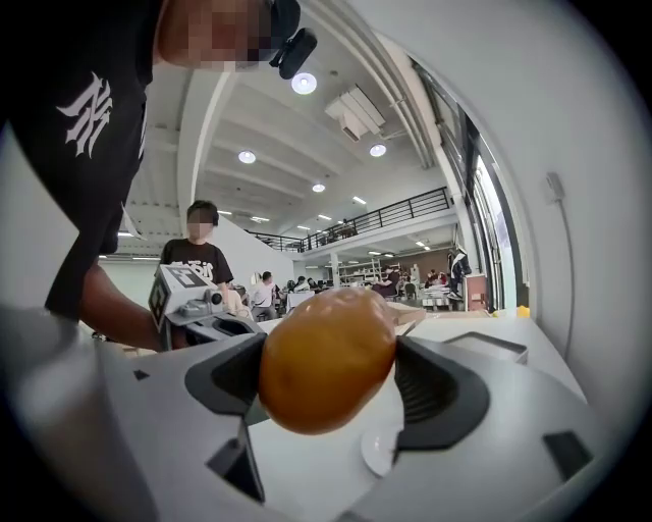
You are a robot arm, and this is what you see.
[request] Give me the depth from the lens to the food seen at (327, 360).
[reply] 0.06 m
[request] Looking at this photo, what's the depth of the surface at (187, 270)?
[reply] 0.20 m
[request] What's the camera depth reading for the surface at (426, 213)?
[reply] 3.81 m
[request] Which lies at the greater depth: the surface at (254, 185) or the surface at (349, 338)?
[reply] the surface at (254, 185)
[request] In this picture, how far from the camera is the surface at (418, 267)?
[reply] 5.39 m
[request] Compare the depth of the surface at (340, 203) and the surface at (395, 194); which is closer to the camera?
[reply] the surface at (395, 194)
